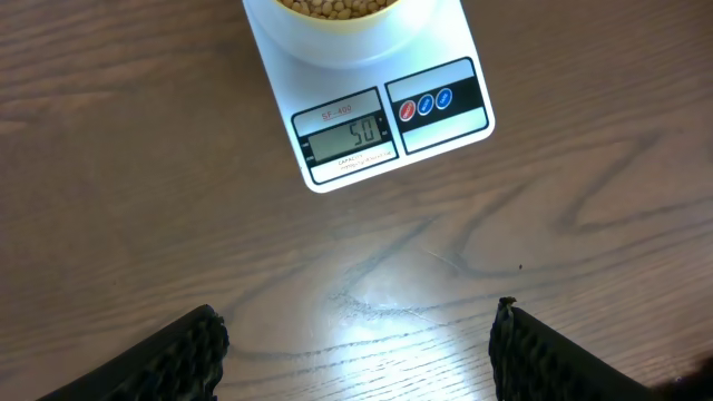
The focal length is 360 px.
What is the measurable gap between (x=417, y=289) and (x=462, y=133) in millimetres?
128

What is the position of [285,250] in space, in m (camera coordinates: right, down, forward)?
(-0.059, 0.039, 0.290)

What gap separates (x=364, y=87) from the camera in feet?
0.87

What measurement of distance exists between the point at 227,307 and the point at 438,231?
0.593 ft

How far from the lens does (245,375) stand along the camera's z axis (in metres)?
0.29

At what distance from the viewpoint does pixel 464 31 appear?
265mm

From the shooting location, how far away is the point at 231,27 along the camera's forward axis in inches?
11.22

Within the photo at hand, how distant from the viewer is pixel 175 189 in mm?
288

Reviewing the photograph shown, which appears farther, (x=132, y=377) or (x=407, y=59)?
(x=407, y=59)

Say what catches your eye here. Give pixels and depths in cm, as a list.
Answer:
- scale [447, 56]: 26.6 cm

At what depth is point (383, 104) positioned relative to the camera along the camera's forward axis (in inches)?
10.54

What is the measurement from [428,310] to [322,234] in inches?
4.15

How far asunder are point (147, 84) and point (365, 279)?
234mm

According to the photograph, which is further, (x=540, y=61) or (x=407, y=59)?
(x=540, y=61)

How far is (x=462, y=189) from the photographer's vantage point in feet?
0.95

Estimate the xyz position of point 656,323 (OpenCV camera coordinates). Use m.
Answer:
(0.245, 0.101, 0.295)

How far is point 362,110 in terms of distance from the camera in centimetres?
26.8
